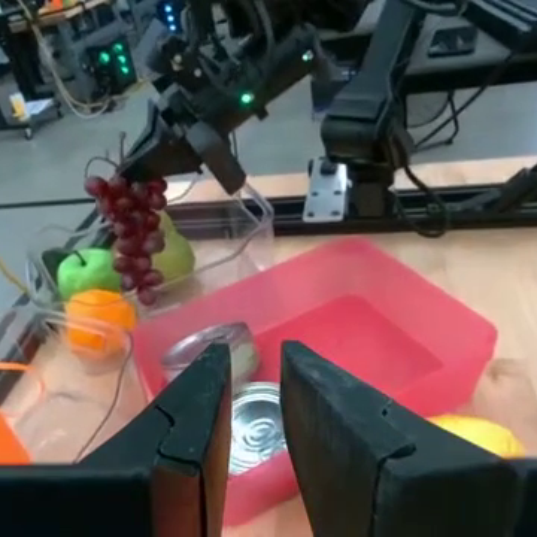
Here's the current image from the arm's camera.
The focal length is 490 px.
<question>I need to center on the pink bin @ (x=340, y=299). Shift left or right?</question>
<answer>Right.</answer>
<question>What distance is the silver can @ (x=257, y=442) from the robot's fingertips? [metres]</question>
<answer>0.27 m.</answer>
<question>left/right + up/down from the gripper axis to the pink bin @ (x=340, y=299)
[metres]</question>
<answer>Right by 0.13 m, down by 0.14 m.</answer>
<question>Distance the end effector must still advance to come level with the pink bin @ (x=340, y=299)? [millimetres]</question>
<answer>376 mm.</answer>
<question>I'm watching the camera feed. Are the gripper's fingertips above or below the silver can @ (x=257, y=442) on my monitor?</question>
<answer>Above.</answer>
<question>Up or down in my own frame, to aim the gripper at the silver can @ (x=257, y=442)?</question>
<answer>Down.</answer>
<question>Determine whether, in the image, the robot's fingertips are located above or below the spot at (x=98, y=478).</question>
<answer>Above.</answer>
